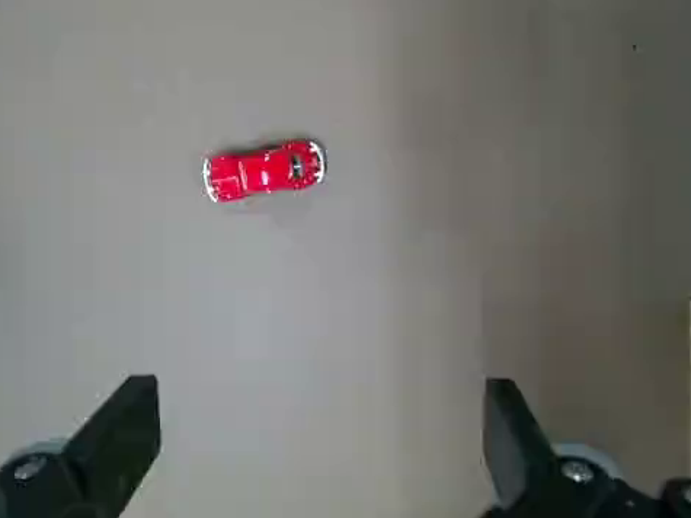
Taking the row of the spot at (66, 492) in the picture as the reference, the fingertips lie above it.
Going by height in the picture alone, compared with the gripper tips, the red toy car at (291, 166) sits higher.
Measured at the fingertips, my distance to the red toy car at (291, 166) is 39.0 centimeters.
